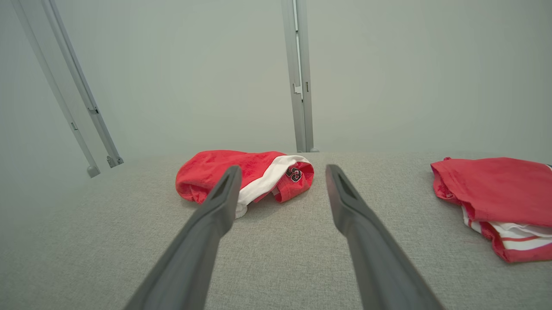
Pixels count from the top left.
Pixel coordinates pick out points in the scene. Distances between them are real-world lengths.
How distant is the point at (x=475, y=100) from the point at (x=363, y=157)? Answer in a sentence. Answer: The real-world distance between the point at (x=363, y=157) and the point at (x=475, y=100) is approximately 51.5 cm.
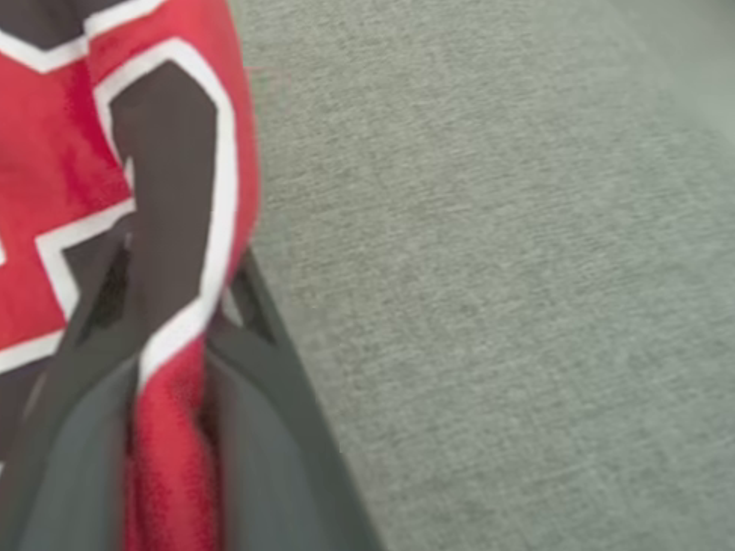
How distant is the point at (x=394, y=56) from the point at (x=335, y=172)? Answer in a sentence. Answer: The real-world distance between the point at (x=335, y=172) and the point at (x=394, y=56) is approximately 4.2 cm.
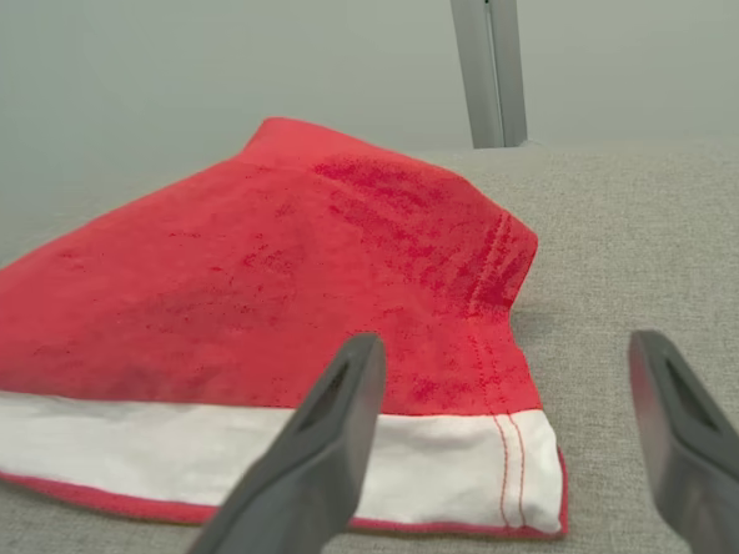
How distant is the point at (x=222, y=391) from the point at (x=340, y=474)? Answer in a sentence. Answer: The real-world distance between the point at (x=340, y=474) and the point at (x=222, y=391) is approximately 14.9 cm.
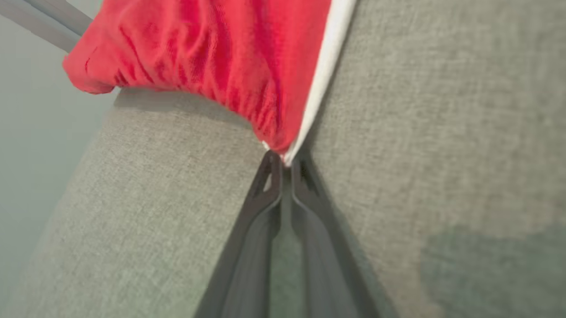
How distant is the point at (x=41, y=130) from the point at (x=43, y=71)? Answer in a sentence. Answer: The real-world distance between the point at (x=43, y=71) and the point at (x=41, y=130) is approximately 9.2 cm.
